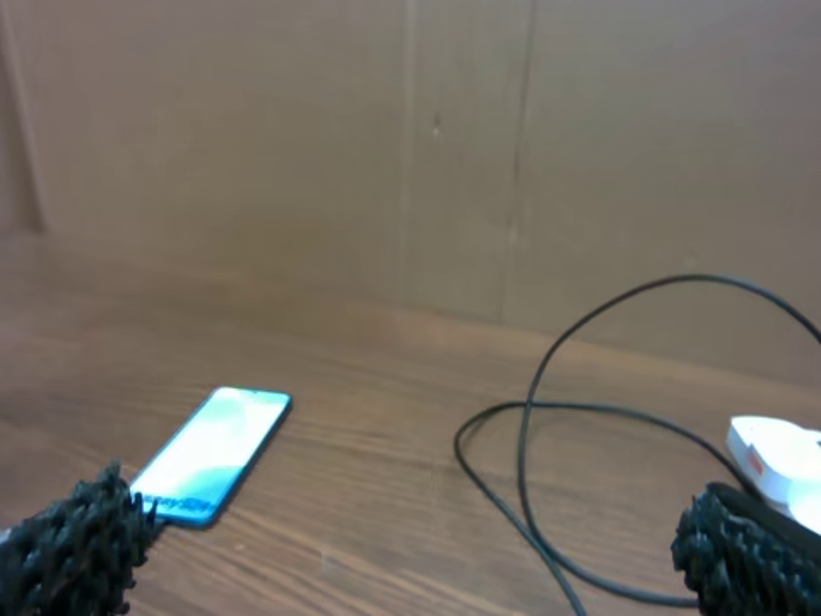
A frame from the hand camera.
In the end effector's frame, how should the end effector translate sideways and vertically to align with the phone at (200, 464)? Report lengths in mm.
left 175, then down 216
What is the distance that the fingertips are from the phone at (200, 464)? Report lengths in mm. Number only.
382
